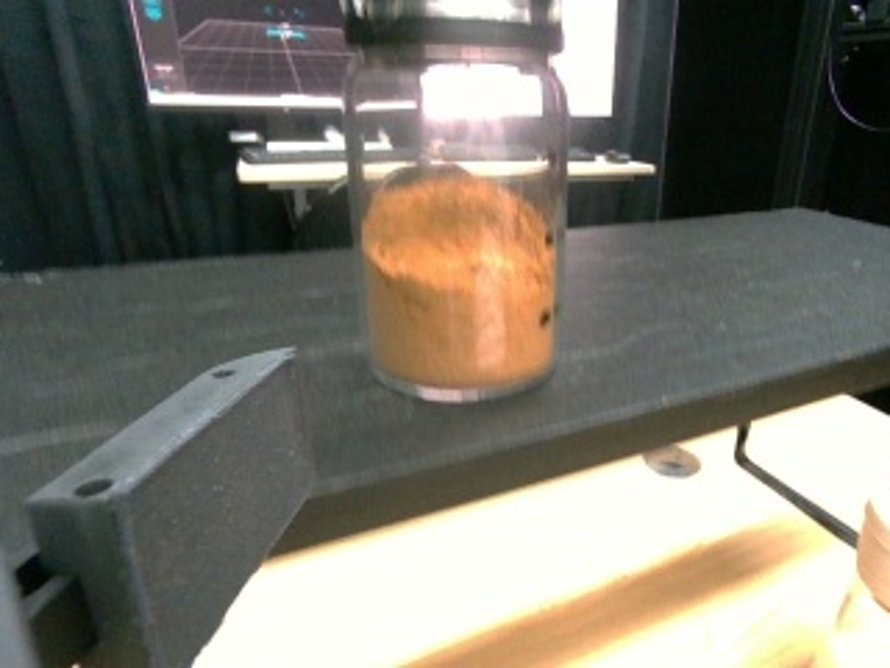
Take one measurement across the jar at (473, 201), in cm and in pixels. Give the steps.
Actual size ≈ 5.1 cm
Endpoints: (351, 201), (565, 201)
Size in the image = 565 - 351 = 214 px
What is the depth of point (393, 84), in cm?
12.9
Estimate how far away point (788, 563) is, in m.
0.332
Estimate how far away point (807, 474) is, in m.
0.414
